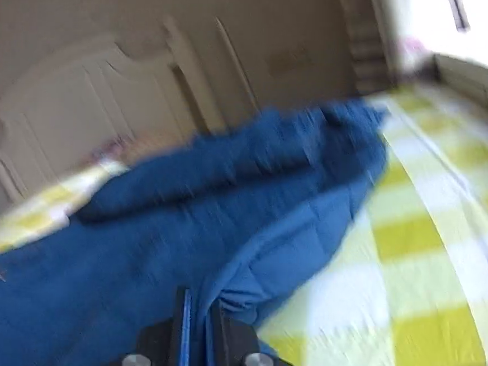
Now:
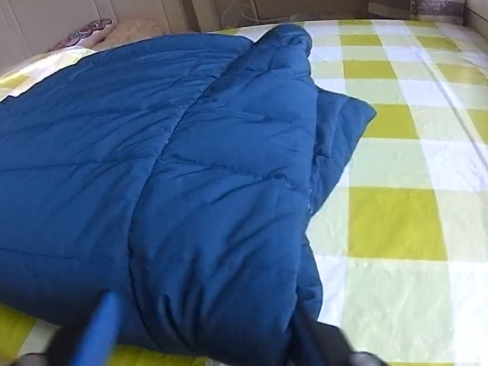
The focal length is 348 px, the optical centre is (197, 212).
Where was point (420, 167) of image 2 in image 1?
[416, 201]
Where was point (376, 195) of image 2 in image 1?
[390, 225]
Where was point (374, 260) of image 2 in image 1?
[398, 262]
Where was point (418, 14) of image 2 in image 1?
[397, 82]
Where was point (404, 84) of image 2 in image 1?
[395, 147]
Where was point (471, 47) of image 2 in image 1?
[443, 100]
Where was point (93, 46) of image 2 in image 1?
[121, 160]
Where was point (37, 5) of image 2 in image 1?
[55, 126]
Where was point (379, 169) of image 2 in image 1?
[389, 210]
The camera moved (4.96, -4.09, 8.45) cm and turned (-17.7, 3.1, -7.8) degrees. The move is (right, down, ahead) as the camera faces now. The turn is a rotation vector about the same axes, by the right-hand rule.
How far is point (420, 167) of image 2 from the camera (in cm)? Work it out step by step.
In image 1: (416, 201)
Lens distortion: too large to triangulate
Estimated depth ≈ 19.8 cm
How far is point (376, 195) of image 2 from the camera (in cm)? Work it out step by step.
In image 1: (390, 225)
Lens distortion: too large to triangulate
Estimated depth ≈ 19.5 cm
